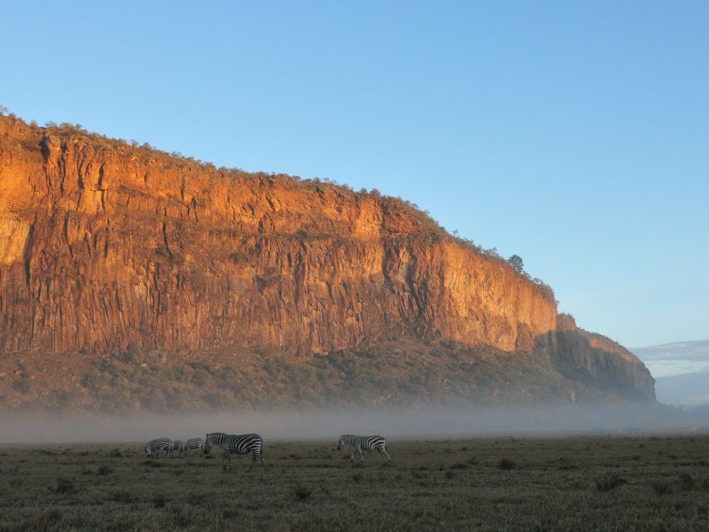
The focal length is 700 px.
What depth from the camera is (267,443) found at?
6011 cm

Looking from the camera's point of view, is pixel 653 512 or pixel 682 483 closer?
pixel 653 512

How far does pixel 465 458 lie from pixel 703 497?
56.6 ft

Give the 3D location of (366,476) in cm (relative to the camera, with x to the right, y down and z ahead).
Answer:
(40, 728, 2410)

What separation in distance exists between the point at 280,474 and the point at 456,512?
11285 millimetres

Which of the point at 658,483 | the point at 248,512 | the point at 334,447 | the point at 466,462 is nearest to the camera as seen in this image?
the point at 248,512

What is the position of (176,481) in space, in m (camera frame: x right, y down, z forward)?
(-6.00, 7.26, 23.31)

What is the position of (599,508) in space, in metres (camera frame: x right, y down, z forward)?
(5.54, 5.48, 15.83)

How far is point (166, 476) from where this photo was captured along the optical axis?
2524 cm

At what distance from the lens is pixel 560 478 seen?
74.1ft

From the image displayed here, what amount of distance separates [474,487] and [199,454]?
25389 mm

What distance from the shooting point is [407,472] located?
2555 centimetres

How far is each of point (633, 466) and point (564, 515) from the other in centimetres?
1394

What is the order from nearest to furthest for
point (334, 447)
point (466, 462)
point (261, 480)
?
point (261, 480), point (466, 462), point (334, 447)

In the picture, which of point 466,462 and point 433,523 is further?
point 466,462

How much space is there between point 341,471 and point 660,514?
14116 millimetres

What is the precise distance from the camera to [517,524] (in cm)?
1408

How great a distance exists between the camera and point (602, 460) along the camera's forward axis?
101 feet

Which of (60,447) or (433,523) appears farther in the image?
(60,447)

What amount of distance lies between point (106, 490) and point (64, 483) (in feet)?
5.12

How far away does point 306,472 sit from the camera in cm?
2605

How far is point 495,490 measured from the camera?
774 inches

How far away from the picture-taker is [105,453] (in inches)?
1667
